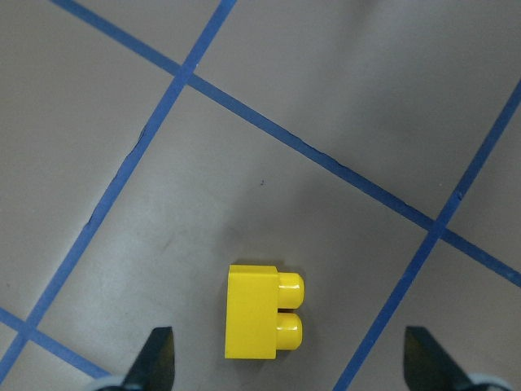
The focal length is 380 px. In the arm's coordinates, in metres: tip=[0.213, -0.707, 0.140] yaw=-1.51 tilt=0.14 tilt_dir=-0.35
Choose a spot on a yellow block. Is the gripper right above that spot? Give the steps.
Yellow block: at (259, 330)
Where the gripper would land: (272, 278)
Error right in the picture ≈ -0.010 m
Error up in the picture ≈ -0.037 m
Picture right, in the arm's axes = (cos(yaw), sin(yaw)) = (cos(-1.51), sin(-1.51)) = (0.061, -0.998)
Picture up, in the arm's axes = (-sin(yaw), cos(yaw)) = (0.998, 0.061)
Move = error right · picture right + error up · picture up = -0.010 · (0.061, -0.998) + (-0.037) · (0.998, 0.061) = (-0.038, 0.008) m
New position = tip + move = (0.213, -0.707) + (-0.038, 0.008) = (0.175, -0.699) m
Distance to move = √((-0.038)² + 0.008²) = 0.039 m
Lined up (within 0.02 m)? 0.039 ≥ 0.02, so no
